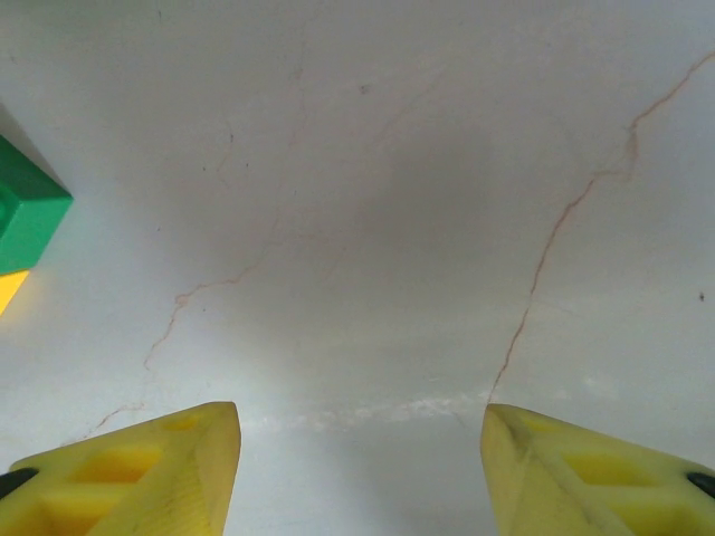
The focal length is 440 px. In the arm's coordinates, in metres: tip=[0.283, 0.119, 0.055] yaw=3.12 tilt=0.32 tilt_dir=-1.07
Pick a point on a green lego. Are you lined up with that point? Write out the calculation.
Green lego: at (29, 212)
Where the gripper would land: (384, 352)
Gap right in the image ≈ -0.106 m
Gap up in the image ≈ 0.042 m
Image right, in the arm's axes = (cos(yaw), sin(yaw)) = (cos(3.12), sin(3.12)) = (-1.000, 0.022)
Image up, in the arm's axes = (-sin(yaw), cos(yaw)) = (-0.022, -1.000)
Move = gap right · image right + gap up · image up = -0.106 · (-1.000, 0.022) + 0.042 · (-0.022, -1.000) = (0.105, -0.044) m
Goal = tip + move = (0.283, 0.119) + (0.105, -0.044) = (0.388, 0.075) m
Length of the move = √(0.105² + (-0.044)²) = 0.114 m
Lined up (within 0.02 m)? 0.114 ≥ 0.02, so no
